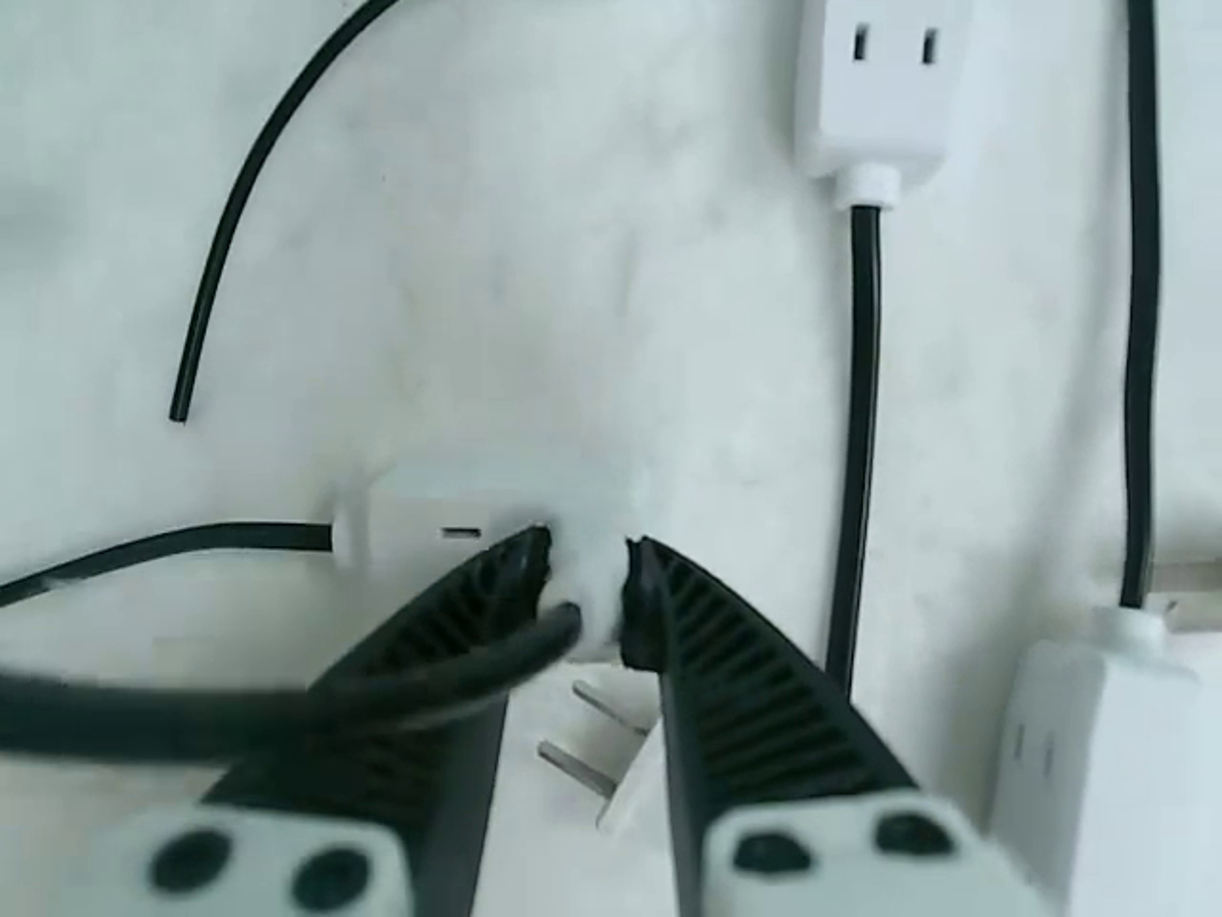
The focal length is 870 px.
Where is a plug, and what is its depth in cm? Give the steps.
Pixel: (881, 62)
Endpoints: (797, 105), (955, 105)
Apparent size = 955 - 797 = 158 px
True size ≈ 2.6 cm
Depth = focal length × true size / apparent size = 870 × 2.6 / 158 = 14.3 cm
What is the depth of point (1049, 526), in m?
0.158
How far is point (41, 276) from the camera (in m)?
0.188
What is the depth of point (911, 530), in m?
0.160
